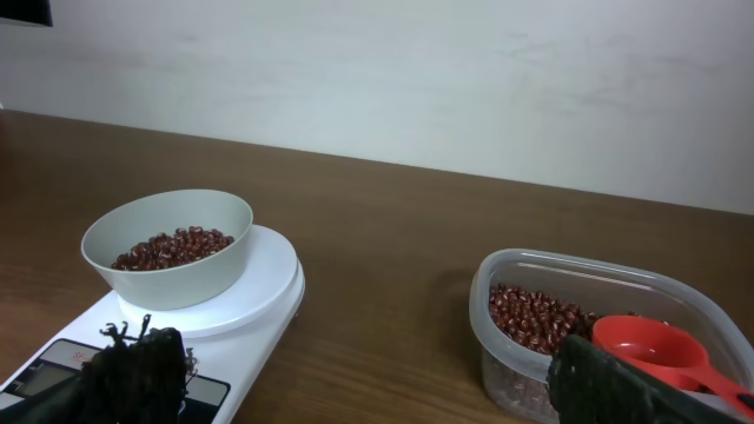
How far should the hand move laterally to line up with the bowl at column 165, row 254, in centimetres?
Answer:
Left: 17.6 centimetres
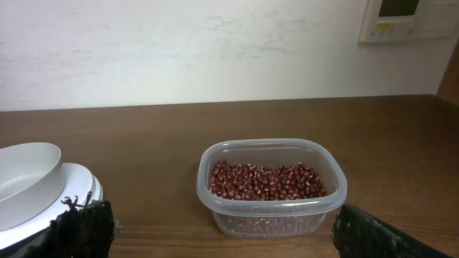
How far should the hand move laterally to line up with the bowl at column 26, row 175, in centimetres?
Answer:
Left: 27.7 centimetres
